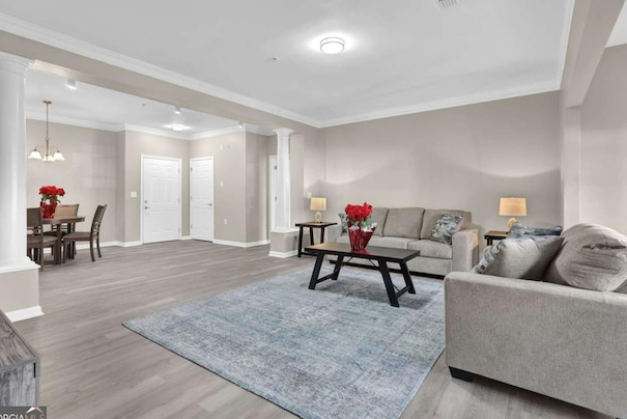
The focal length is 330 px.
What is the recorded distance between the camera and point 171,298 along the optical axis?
3605 mm

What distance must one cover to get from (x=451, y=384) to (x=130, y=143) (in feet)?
24.6

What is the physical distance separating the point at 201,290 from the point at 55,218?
355 centimetres

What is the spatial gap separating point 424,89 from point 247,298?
3781 millimetres

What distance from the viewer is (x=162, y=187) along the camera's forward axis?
784 centimetres

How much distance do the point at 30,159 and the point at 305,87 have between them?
517 cm

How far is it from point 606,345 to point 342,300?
223 centimetres

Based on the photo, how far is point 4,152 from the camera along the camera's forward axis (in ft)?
9.64

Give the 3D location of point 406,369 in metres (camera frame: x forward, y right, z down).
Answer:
(2.15, 0.60, 1.04)

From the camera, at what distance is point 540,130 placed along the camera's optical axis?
4.62 m

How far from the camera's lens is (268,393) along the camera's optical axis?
74.5 inches

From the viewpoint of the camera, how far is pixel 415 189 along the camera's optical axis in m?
5.68

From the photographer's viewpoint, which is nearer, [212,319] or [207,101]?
[212,319]

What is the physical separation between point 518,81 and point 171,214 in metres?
7.45

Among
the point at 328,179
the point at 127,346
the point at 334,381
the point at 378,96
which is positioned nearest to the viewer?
the point at 334,381

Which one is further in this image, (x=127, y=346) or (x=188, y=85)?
(x=188, y=85)

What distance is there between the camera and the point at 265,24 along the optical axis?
3029 millimetres

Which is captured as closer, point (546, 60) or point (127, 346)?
point (127, 346)

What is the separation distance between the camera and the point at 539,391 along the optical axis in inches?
68.8

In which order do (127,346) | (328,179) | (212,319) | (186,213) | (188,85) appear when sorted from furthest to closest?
(186,213), (328,179), (188,85), (212,319), (127,346)

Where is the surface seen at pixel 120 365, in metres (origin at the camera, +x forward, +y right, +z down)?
(2.20, -1.29, 1.04)

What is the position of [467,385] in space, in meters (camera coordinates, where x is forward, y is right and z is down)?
(1.98, 0.92, 1.05)

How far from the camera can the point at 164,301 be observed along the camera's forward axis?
350 centimetres
